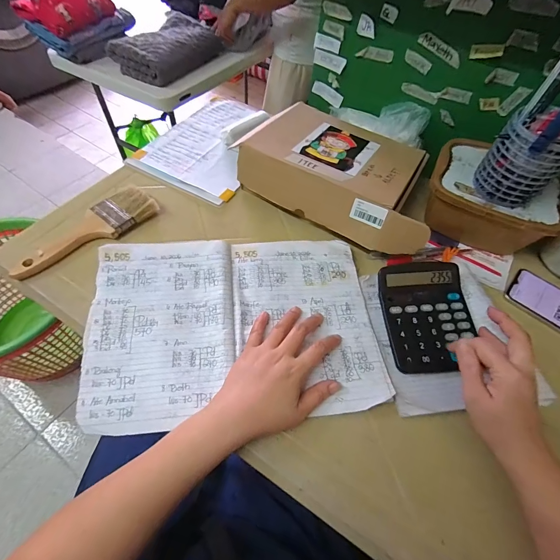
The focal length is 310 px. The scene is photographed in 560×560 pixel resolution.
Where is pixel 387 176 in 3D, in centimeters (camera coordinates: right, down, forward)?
(16.5, -16.0, 48.4)

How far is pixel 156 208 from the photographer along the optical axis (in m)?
0.52

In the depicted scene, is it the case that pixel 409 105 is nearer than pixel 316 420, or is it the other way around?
pixel 316 420

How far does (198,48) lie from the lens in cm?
105.4

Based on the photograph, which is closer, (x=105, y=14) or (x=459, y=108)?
(x=459, y=108)

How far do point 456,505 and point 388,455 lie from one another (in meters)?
0.07

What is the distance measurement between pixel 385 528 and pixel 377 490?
1.26 inches

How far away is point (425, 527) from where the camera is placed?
31.7 centimetres

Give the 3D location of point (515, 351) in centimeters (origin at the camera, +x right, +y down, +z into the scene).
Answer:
(25.6, 7.8, 34.2)

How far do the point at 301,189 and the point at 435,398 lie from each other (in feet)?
1.12

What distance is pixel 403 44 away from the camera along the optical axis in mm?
525

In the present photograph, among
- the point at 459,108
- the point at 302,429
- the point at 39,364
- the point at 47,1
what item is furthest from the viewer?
the point at 47,1

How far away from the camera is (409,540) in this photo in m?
0.31

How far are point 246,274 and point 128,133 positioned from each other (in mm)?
1288

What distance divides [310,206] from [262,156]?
10.6 centimetres

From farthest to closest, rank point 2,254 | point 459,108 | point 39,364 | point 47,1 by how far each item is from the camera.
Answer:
point 47,1 > point 39,364 > point 459,108 > point 2,254

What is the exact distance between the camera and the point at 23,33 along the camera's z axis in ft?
6.19

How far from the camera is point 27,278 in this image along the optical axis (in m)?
0.44

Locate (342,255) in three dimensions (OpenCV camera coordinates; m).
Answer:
(0.096, -0.037, 0.482)

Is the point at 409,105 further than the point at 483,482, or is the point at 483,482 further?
the point at 409,105

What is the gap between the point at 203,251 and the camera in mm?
458

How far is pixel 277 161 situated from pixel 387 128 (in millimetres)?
238

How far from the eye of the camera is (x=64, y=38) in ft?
3.20
